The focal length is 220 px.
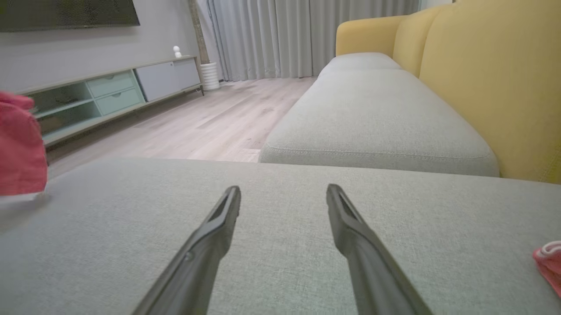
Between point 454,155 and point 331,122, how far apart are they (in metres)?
0.286

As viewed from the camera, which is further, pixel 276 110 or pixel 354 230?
pixel 276 110

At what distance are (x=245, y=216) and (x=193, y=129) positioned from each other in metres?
1.709

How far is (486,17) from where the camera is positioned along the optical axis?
0.582 meters

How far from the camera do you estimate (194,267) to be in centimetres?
6.6

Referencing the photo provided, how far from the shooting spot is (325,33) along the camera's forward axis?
119.25 inches

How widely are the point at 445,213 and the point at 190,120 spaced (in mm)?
2116

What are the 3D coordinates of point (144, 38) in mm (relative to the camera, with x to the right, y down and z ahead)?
(-1517, -1529, 2336)

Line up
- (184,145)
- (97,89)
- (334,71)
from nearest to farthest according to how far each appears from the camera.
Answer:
1. (334,71)
2. (184,145)
3. (97,89)

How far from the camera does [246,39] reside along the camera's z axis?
337.9 centimetres

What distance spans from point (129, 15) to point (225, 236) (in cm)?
299.4

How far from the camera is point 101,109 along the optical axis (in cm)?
174.8

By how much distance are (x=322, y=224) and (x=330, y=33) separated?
3517 millimetres

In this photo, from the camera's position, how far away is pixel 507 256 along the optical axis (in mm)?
194

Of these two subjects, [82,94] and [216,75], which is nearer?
[82,94]

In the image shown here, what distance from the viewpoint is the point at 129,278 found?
21.3 centimetres

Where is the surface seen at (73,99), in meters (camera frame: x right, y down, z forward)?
(-1.709, -0.623, 1.707)

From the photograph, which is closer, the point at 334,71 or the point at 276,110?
the point at 334,71

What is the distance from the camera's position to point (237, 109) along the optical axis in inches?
85.49

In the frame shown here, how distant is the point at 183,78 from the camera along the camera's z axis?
2.535 meters

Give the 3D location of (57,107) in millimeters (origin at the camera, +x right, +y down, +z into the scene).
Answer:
(-1702, -520, 1567)

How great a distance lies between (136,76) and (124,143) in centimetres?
76.3

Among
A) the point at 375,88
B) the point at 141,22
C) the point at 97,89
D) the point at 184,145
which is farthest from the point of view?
the point at 141,22
